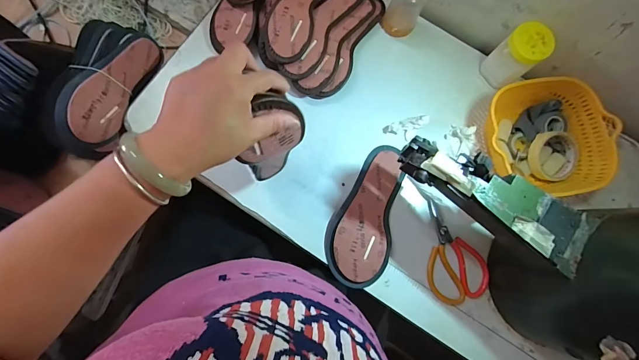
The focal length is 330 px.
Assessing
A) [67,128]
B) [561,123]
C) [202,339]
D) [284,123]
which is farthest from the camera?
[561,123]

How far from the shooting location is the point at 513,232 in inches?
16.76

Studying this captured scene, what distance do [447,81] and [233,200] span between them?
493mm

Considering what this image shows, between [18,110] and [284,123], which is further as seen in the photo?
[18,110]

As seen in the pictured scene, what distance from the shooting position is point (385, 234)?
0.57 meters

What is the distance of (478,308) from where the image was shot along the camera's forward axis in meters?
0.57

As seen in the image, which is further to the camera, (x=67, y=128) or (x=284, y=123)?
(x=67, y=128)

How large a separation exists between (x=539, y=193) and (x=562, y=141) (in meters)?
0.27

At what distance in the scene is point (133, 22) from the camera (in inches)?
27.01

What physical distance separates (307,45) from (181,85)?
358 millimetres

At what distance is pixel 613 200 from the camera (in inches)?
24.91

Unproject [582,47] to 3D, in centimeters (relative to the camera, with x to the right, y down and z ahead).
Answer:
(46.3, -23.4, 57.6)

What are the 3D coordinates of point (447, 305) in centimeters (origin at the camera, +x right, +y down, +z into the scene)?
(22.6, 22.2, 58.0)

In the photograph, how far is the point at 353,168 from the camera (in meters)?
0.62

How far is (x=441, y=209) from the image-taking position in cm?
59.2

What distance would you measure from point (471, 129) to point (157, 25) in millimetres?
676

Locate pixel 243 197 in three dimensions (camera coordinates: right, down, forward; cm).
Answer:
(-13.8, 3.2, 59.1)

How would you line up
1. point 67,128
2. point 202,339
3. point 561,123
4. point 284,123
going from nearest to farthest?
1. point 202,339
2. point 284,123
3. point 67,128
4. point 561,123

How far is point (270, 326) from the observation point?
24.5 cm

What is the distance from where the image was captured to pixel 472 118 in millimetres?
649

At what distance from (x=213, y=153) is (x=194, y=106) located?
42 millimetres

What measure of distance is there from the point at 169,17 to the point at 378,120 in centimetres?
49.0

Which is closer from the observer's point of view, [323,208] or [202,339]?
[202,339]
